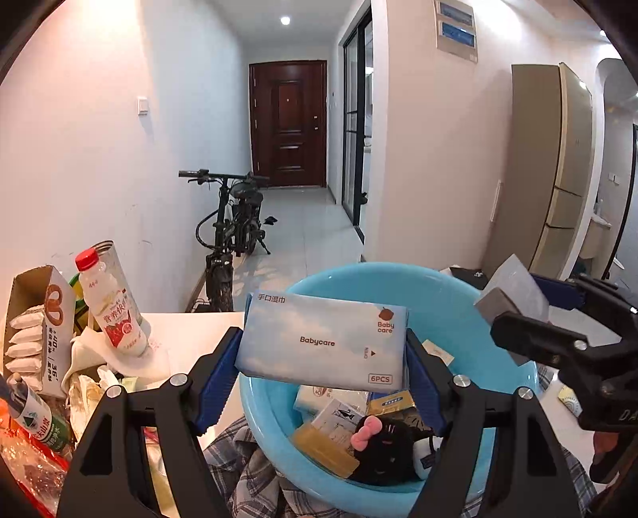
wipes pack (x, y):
column 321, row 343
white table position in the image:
column 191, row 339
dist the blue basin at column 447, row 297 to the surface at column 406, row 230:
1.3 m
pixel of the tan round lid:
can't see any tan round lid
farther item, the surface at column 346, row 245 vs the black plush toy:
the surface at column 346, row 245
